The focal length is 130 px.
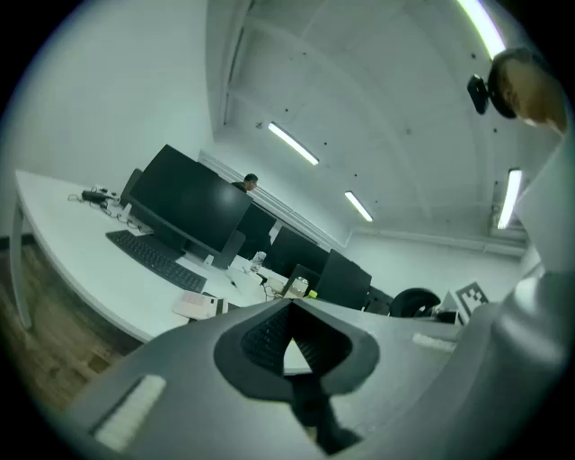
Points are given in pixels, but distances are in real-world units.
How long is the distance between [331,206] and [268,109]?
113.10 inches

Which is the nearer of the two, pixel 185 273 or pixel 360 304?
pixel 185 273

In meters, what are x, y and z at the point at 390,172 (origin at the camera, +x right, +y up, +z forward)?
(1.911, 1.102, 2.084)

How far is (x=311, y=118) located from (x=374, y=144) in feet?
3.89

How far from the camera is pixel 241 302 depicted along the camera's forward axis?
472mm

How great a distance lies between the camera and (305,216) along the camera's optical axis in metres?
3.42

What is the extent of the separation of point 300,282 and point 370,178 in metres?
2.81

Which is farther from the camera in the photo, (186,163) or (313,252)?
(313,252)

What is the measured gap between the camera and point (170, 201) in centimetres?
48.7

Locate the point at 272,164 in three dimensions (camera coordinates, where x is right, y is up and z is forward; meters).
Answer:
(-0.392, 1.628, 3.148)

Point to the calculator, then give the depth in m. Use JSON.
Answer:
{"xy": [196, 305], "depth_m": 0.314}

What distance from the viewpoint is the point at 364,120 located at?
158.4 cm

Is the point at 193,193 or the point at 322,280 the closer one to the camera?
the point at 193,193

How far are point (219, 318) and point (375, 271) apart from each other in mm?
3641

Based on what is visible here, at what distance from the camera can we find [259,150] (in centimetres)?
300.8

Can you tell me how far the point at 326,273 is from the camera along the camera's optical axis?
0.75m

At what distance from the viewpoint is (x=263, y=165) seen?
3.08 metres

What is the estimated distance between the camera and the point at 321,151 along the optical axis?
2568 millimetres
